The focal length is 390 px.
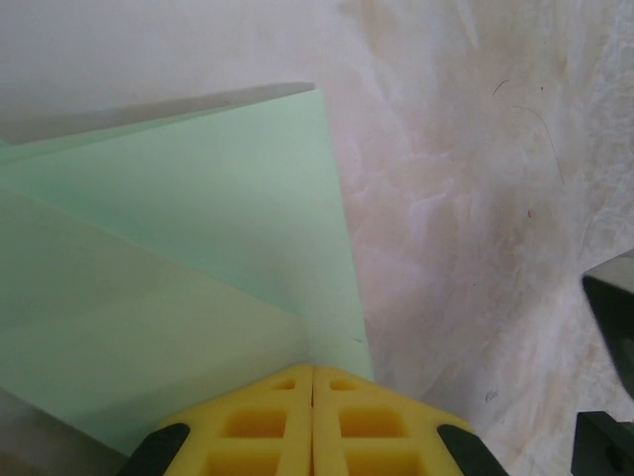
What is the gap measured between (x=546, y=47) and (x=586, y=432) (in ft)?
0.48

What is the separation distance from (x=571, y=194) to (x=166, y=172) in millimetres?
218

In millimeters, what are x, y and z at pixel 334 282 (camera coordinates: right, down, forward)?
(6, 10, 96)

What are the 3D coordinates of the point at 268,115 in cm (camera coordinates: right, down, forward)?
(-0.8, -2.5, 7.7)

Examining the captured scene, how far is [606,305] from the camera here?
8.1 centimetres

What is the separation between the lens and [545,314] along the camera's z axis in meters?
0.20

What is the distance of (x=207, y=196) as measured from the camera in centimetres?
7.1

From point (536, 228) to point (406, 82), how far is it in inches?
4.55

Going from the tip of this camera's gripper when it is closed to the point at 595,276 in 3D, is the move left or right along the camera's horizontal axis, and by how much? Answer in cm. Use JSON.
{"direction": "right", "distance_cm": 5.8}

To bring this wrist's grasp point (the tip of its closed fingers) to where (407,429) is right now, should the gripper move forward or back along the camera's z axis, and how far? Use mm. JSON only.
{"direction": "back", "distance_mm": 30}

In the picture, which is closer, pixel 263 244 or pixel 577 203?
pixel 263 244

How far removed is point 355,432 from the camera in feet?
0.24

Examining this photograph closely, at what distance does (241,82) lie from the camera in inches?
2.89

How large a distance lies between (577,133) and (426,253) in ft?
0.47

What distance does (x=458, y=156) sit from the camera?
0.418 feet

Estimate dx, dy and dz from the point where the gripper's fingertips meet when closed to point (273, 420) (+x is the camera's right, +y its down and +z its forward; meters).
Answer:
(-0.008, -0.001, -0.022)

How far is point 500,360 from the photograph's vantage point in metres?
0.17

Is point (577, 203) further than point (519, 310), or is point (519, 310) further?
point (577, 203)

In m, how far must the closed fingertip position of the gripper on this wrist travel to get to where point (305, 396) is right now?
0.02

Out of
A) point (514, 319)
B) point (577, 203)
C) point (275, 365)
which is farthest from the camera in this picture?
point (577, 203)

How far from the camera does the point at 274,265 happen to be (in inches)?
3.28

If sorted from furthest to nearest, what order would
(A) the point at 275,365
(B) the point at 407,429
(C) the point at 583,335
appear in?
(C) the point at 583,335 → (A) the point at 275,365 → (B) the point at 407,429

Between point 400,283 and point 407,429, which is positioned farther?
point 400,283

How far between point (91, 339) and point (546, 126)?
0.19 meters

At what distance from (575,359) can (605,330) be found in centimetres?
21.4

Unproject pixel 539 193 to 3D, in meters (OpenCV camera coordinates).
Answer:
(0.105, -0.022, 0.178)

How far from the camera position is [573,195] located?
0.21 m
